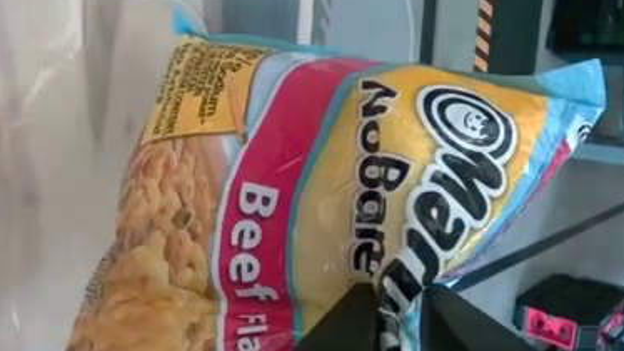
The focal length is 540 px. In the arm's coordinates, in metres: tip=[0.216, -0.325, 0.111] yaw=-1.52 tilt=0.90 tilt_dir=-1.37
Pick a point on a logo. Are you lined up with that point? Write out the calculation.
Logo: at (389, 274)
Where the gripper would land if lowered straight down: (107, 219)
Error right in the picture ≈ -0.003 m
Error up in the picture ≈ 0.008 m (as if seen from straight overhead; perspective puts the point's pixel below the landing spot)
Picture right, in the arm's axes = (cos(yaw), sin(yaw)) = (cos(-1.52), sin(-1.52)) = (0.051, -0.999)
Picture up, in the arm's axes = (-sin(yaw), cos(yaw)) = (0.999, 0.051)
Move = error right × picture right + error up × picture up = -0.003 × (0.051, -0.999) + 0.008 × (0.999, 0.051) = (0.008, 0.003) m
Target = tip + move = (0.216, -0.325) + (0.008, 0.003) = (0.224, -0.322) m
Length of the move = √(0.008² + 0.003²) = 0.009 m
Lined up (within 0.02 m)? 0.009 < 0.02, so yes
